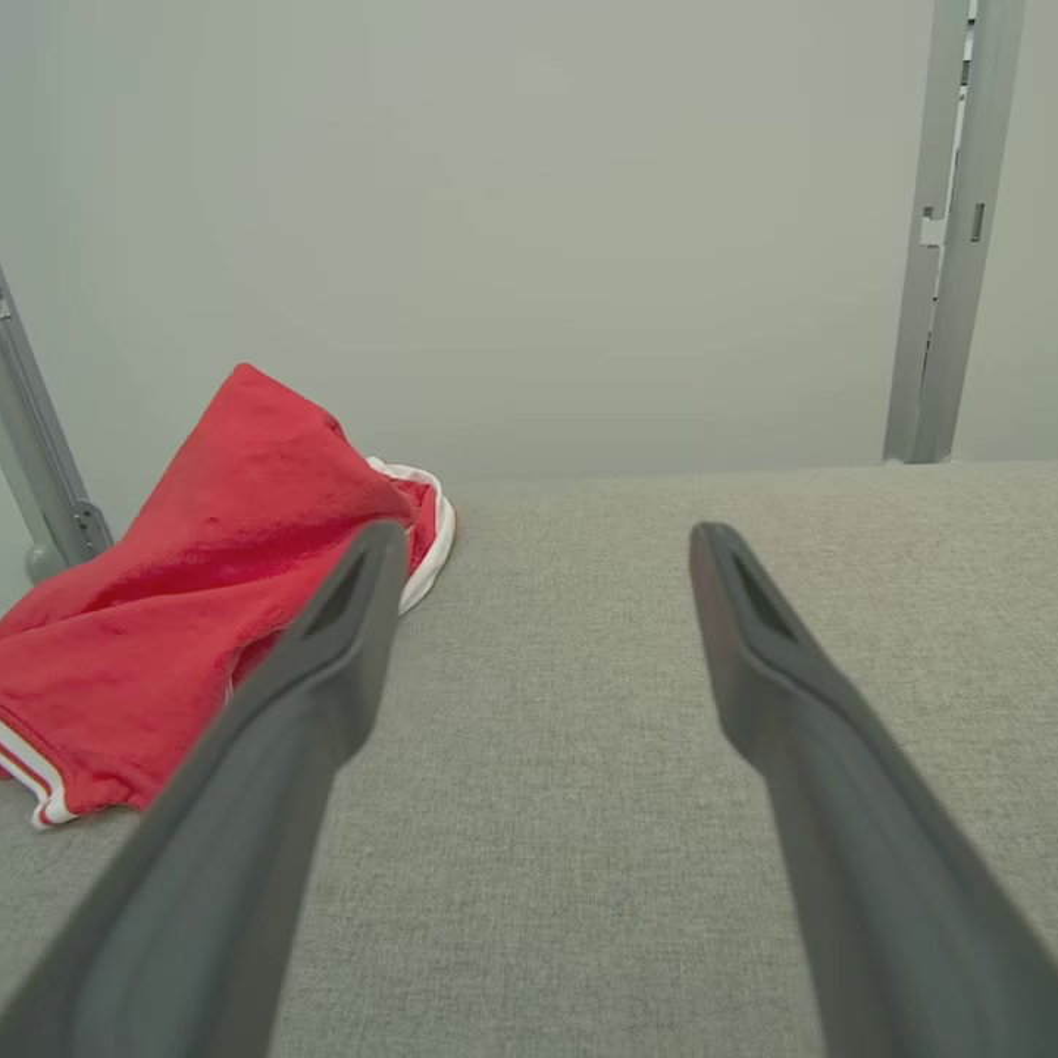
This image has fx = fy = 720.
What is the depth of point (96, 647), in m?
0.313
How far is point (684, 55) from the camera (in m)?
0.647
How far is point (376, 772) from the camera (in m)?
0.284
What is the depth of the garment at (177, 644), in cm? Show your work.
Actual size ~ 19.8 cm
Edges: (36, 795), (356, 453)
Size in pixels = sqrt((356 - 36)**2 + (795 - 453)**2) = 468 px
Distance = focal length * actual size / size in pixels = 720 * 19.8 / 468 = 30.5 cm
